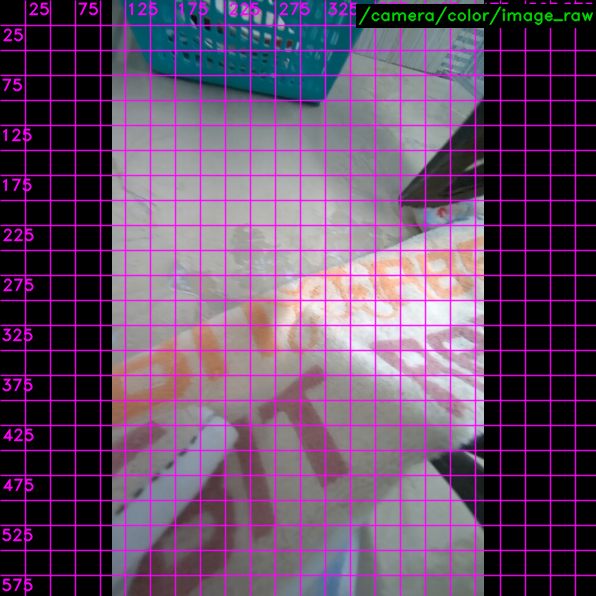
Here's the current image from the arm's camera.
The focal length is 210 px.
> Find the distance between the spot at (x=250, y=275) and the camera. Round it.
About 6 in
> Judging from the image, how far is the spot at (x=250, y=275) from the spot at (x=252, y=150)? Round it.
About 6 in
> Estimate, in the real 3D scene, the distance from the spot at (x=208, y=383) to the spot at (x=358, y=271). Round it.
About 5 in
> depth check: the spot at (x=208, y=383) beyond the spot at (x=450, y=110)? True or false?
False
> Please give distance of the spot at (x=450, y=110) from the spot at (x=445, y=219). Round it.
About 14 in
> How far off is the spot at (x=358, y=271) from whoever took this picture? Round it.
About 6 in
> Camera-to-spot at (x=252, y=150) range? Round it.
About 8 in
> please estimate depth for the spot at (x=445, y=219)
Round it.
About 8 in
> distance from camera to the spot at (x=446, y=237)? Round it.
About 8 in
